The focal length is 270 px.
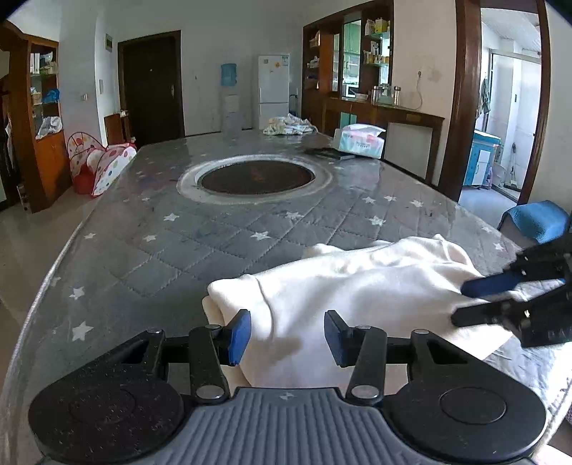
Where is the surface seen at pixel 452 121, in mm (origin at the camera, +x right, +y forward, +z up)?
(1340, 1661, 1061)

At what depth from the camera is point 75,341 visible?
0.174m

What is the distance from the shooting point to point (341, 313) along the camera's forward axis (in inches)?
7.63

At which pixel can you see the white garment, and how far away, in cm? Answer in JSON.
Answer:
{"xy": [358, 279], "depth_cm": 22.2}

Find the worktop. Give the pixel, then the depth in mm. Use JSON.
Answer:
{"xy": [143, 228], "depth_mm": 340}

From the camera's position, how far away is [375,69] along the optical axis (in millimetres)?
2497

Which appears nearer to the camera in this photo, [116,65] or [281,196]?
[281,196]

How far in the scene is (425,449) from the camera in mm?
38

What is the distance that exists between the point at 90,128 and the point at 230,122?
219.2cm

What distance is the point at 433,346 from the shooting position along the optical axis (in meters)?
0.080

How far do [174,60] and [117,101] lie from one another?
3.636 ft

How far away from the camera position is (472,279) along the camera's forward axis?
0.198 meters

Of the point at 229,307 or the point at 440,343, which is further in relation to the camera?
the point at 229,307

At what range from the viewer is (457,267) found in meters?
0.230

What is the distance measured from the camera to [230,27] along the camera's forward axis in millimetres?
2995

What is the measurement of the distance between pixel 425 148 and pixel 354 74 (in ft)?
7.224

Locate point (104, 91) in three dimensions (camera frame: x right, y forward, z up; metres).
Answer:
(-2.521, 2.487, 2.201)

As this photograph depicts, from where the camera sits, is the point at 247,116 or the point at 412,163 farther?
the point at 247,116

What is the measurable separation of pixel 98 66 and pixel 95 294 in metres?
3.850
